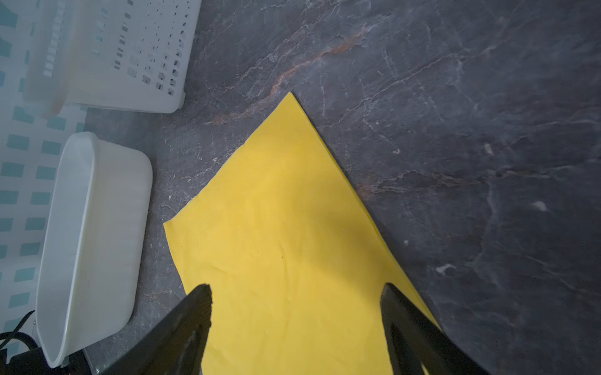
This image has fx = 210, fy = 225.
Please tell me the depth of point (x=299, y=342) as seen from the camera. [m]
Around 0.143 metres

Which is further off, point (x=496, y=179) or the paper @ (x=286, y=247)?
The paper @ (x=286, y=247)

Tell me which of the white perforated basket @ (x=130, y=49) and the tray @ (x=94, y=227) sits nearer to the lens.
The white perforated basket

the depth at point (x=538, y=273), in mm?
Around 90 millimetres

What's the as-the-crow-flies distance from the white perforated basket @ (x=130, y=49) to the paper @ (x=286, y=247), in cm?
Around 21.9 centimetres

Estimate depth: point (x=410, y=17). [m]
Around 0.129 metres

